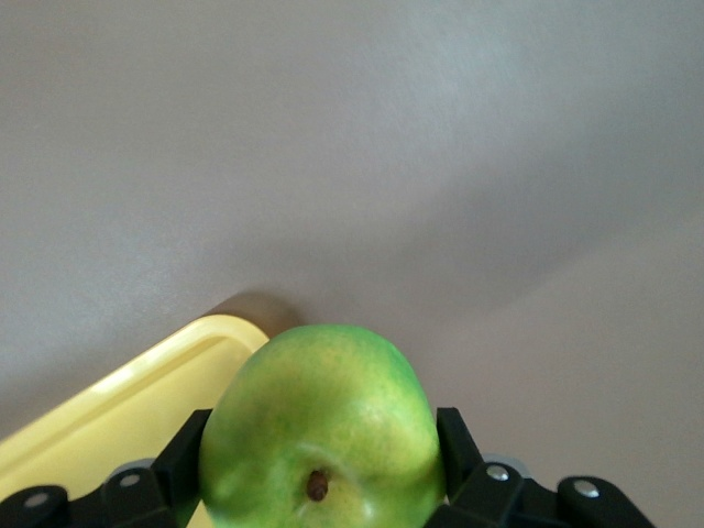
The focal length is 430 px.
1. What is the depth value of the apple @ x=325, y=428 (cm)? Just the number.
12.5
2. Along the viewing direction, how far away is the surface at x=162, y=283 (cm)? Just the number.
29.3
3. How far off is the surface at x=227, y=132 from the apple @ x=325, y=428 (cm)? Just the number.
21.3
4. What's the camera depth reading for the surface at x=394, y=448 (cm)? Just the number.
12.6
